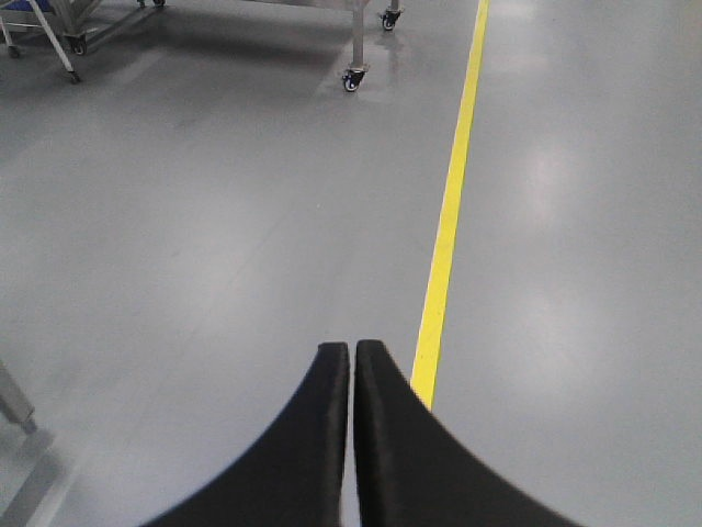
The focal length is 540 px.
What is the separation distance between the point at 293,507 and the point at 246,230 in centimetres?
165.7

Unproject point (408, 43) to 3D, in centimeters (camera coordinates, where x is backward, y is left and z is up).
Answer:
(-276.7, -29.5, 102.6)

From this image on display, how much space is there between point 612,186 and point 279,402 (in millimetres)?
1378

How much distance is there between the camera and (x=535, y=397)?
1.24m

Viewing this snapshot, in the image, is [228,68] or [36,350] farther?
[228,68]

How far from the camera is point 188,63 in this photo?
2607 millimetres

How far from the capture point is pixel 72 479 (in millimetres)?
979

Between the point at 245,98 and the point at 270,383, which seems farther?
the point at 245,98

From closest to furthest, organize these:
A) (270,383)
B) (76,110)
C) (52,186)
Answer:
(270,383), (52,186), (76,110)

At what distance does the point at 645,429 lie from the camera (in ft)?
3.88

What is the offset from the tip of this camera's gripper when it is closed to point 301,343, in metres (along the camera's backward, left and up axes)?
(-1.071, 0.108, -0.185)

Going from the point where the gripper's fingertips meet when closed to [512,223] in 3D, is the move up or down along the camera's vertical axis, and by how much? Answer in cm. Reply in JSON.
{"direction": "up", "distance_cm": 9.8}

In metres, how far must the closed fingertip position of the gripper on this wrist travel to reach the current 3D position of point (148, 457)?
1.02

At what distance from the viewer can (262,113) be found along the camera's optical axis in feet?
7.33

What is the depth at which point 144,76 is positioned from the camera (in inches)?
98.86

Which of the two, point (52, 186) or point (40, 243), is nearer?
point (40, 243)

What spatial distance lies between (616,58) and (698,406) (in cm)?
192.8

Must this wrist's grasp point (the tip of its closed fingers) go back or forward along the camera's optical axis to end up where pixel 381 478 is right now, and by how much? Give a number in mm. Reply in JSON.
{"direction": "back", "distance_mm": 52}

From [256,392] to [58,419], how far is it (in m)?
0.38

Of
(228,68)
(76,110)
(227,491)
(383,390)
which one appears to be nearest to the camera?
(227,491)

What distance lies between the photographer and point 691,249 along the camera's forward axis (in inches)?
63.32

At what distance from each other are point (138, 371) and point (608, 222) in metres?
1.41

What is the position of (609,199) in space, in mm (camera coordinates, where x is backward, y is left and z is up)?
(-1789, -847, 151)

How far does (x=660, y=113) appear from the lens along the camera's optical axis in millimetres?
2214

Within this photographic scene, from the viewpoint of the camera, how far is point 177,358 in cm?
116.4

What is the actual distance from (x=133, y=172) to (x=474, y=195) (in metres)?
1.11

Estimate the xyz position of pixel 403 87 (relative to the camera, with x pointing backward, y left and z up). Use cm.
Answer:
(-240.2, -23.3, 69.8)
